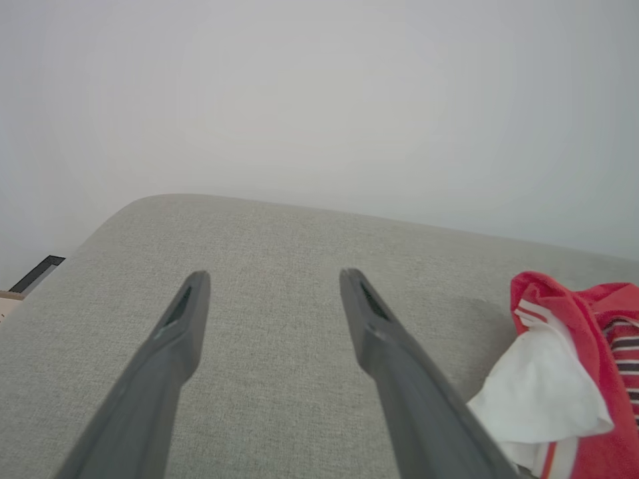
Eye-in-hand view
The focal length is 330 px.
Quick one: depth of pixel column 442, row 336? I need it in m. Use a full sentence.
From the lens, pixel column 442, row 336 is about 0.305 m away.
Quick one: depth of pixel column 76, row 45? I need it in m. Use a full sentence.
From the lens, pixel column 76, row 45 is about 0.474 m away.
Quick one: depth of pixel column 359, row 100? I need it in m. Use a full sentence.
From the lens, pixel column 359, row 100 is about 0.541 m away.
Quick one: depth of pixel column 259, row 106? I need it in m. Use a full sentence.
From the lens, pixel column 259, row 106 is about 0.539 m away.
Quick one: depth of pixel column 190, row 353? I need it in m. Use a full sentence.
From the lens, pixel column 190, row 353 is about 0.078 m away.
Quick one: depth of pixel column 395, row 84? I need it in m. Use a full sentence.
From the lens, pixel column 395, row 84 is about 0.528 m away.
